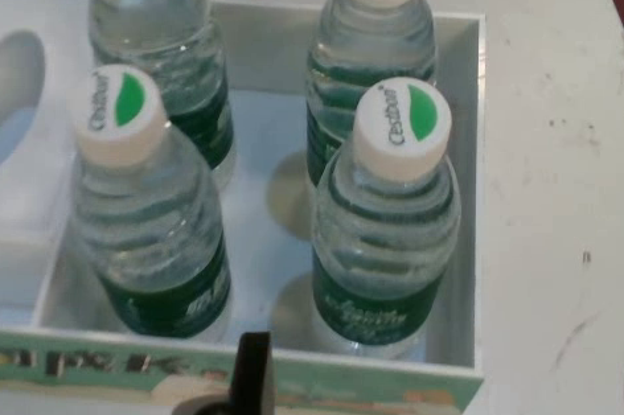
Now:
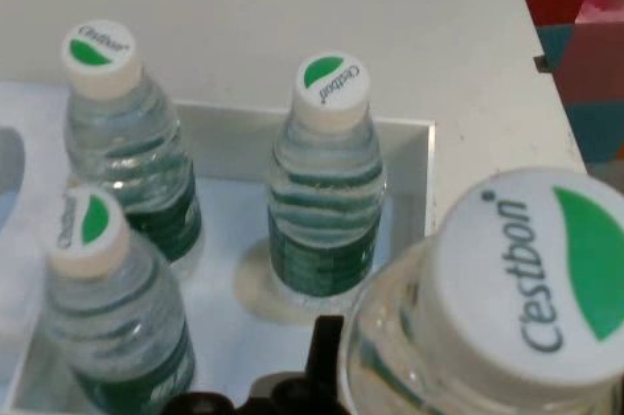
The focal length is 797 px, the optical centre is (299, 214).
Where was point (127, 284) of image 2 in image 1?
[164, 178]
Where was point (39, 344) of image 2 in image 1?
[65, 257]
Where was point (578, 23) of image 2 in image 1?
out of view
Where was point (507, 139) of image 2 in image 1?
[557, 43]
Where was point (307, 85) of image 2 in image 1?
out of view
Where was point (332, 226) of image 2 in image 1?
hidden
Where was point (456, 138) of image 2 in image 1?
[503, 43]
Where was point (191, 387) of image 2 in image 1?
[226, 307]
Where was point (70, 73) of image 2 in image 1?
out of view
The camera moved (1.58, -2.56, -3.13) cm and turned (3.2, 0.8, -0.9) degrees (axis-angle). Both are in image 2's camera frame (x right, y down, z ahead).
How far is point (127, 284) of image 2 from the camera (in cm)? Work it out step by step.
Match in image 1: (164, 178)
Lens distortion: small
Without the rotation = (164, 178) rotated by (-3.2, -0.8, 0.9) degrees = (153, 220)
Parallax in y = 220 - 284 = -64 px
Pixels from centre = 220 - 214 = 6 px
Depth = (focal length · move down - pixels from centre · move ahead) / parallax = (797 · (-2.56) - 6 · (-3.13)) / (-64) = (-2040.32 - (-18.78)) / (-64) = -2021.54 / (-64) = 31.6 cm
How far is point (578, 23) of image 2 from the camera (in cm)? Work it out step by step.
Match in image 1: out of view, so can't triangulate
Depth ≈ 93.0 cm
